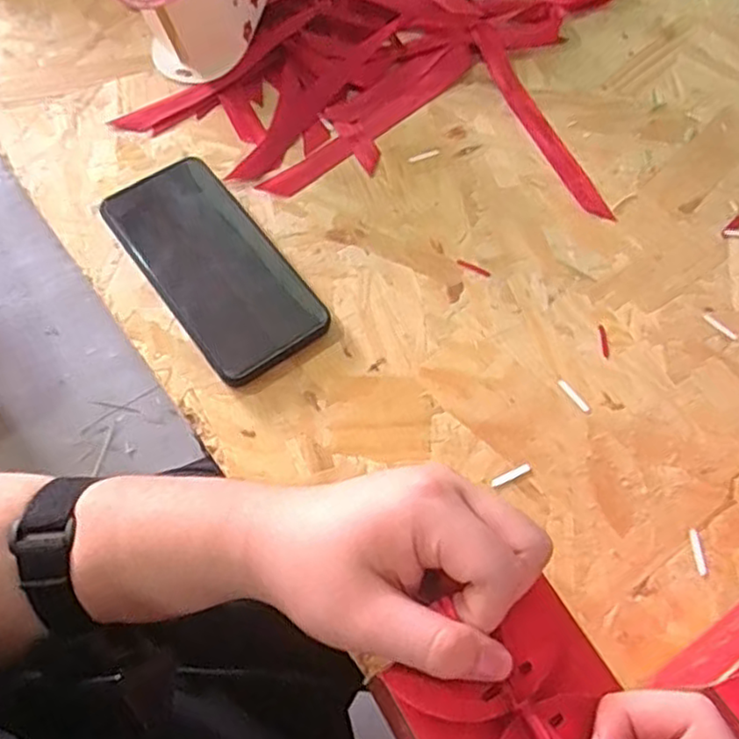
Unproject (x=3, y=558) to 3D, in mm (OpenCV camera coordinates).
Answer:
(-159, 82, 296)

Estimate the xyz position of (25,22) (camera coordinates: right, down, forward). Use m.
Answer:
(-0.276, -0.278, 0.545)

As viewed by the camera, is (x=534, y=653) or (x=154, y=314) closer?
(x=534, y=653)

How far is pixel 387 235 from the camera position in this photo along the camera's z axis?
0.459m

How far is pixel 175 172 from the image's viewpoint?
0.457 m

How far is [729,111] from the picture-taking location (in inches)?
20.56

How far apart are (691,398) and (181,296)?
0.315 meters

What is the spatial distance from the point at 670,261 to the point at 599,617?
0.792 feet

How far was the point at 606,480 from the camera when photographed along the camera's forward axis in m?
0.387

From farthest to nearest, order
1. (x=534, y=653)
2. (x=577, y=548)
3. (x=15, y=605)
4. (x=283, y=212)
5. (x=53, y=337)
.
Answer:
(x=53, y=337) > (x=283, y=212) > (x=577, y=548) > (x=15, y=605) > (x=534, y=653)

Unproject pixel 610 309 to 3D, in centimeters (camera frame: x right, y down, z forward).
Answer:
(15.5, -3.9, 43.8)

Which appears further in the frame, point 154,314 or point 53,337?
point 53,337

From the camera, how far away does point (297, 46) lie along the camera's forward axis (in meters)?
0.521

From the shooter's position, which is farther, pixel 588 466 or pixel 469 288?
pixel 469 288

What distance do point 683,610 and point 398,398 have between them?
189mm

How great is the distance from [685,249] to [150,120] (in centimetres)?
38.9

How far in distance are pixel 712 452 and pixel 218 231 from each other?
330mm

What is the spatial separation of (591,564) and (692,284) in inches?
8.04

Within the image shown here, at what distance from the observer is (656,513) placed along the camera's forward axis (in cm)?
37.9

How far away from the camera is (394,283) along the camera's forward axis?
1.451ft

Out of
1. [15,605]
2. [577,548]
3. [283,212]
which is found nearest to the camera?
[15,605]

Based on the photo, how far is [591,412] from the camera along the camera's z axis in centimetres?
40.4

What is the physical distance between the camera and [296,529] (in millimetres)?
274
